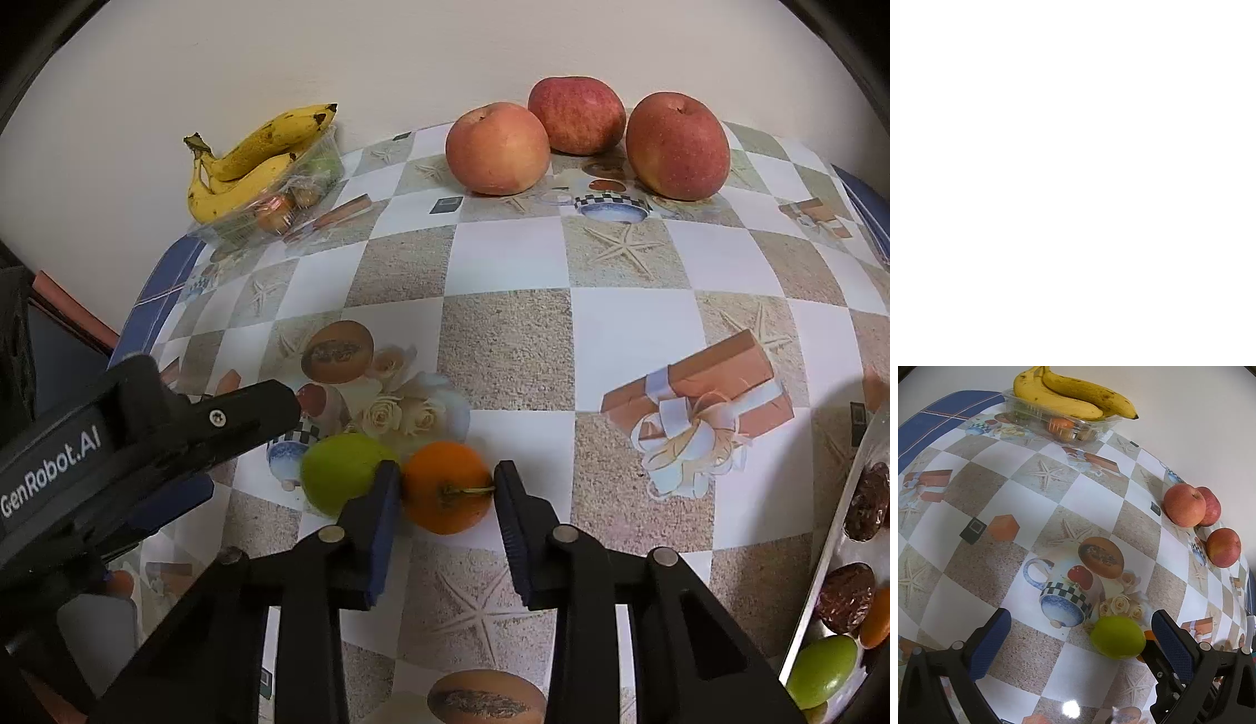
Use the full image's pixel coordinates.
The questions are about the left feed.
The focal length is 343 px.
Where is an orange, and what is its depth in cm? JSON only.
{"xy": [447, 486], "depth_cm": 11.1}
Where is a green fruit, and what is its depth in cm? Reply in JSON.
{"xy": [340, 473], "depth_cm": 12.1}
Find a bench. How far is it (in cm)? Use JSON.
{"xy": [512, 341], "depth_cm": 15.7}
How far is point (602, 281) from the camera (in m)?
0.15
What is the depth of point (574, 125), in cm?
17.9
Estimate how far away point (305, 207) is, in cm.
29.0
